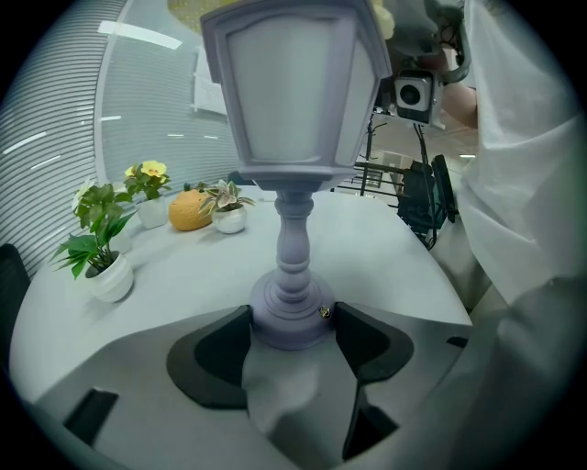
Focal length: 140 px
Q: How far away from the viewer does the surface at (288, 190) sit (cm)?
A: That's 6.2 cm.
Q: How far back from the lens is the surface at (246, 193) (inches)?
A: About 20.8 in.
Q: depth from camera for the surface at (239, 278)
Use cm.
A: The camera is 14.1 cm from the surface at (239, 278).
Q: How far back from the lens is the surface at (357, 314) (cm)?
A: Close to 8.3 cm.
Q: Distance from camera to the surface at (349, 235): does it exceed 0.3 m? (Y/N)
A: N
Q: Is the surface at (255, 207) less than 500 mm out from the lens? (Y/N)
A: Y
